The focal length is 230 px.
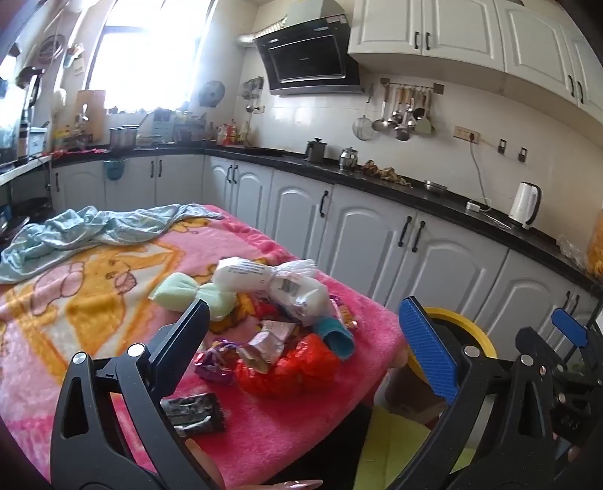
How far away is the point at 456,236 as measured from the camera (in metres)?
0.708

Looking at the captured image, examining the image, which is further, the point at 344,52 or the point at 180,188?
the point at 180,188

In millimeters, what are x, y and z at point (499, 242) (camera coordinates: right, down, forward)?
(693, 9, 595)

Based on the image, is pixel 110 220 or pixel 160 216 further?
pixel 160 216

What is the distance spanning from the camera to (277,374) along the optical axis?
0.212m

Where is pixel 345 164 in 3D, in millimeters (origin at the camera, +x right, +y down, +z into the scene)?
(257, -439, 1282)

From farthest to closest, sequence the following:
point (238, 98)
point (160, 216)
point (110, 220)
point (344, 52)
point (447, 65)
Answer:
point (238, 98) → point (344, 52) → point (447, 65) → point (160, 216) → point (110, 220)

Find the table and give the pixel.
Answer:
(94,302)

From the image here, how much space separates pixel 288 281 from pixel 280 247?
0.966 ft

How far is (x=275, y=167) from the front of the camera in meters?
1.217

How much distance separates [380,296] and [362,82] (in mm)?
1353

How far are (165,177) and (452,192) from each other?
1949 millimetres

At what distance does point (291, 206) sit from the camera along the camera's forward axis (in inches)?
47.50

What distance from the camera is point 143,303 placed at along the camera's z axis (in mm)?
305

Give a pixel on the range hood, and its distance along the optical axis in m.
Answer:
[303, 58], 1.327 m

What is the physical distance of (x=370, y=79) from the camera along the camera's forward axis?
1.268 m

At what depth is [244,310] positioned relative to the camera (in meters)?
0.361

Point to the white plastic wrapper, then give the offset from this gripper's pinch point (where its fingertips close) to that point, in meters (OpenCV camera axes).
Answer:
(267, 279), offset (-0.046, 0.020, 0.184)

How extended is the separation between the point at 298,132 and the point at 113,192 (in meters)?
1.496

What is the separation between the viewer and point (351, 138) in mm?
1478
